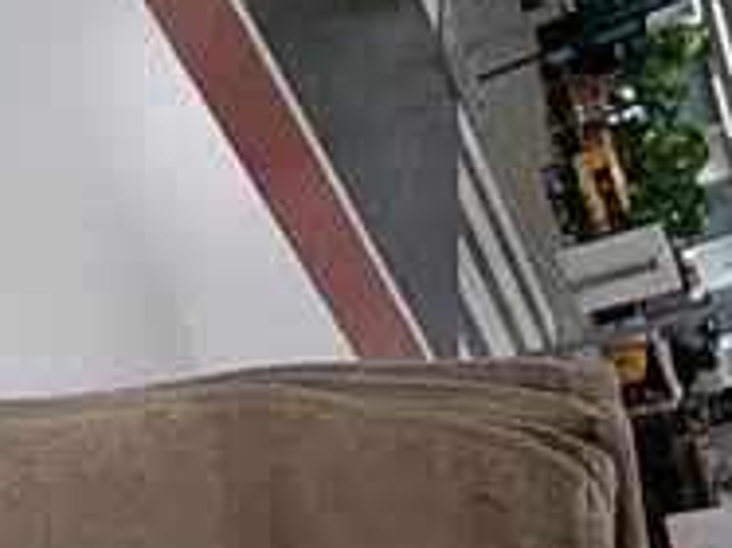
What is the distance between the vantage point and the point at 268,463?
318mm

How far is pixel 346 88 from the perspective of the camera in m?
3.94

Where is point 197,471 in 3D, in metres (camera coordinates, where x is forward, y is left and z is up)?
(0.311, 0.064, -0.075)

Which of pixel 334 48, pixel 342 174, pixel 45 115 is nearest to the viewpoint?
pixel 45 115

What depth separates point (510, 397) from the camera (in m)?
0.32

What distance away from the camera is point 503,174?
724.6cm

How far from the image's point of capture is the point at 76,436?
0.27 meters

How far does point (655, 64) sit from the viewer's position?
9197mm

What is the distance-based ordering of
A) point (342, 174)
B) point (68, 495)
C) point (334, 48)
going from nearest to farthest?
1. point (68, 495)
2. point (342, 174)
3. point (334, 48)

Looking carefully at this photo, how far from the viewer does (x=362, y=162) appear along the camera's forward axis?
3.78m

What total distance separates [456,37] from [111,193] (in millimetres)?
7153

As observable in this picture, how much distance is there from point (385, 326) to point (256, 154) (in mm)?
973

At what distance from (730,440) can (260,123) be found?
20.735 feet

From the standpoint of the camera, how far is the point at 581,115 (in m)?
9.27

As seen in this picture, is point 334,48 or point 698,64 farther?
point 698,64

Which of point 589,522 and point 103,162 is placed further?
point 103,162

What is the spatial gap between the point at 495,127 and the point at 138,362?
743.3cm

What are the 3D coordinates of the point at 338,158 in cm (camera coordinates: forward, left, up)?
(348.5, 12.5, 46.3)

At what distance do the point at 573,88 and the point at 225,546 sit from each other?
31.093 feet

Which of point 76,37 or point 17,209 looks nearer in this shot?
point 17,209

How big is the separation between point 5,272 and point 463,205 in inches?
208.65

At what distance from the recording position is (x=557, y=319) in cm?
750.8

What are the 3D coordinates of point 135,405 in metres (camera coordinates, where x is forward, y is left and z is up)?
(0.298, 0.084, -0.048)
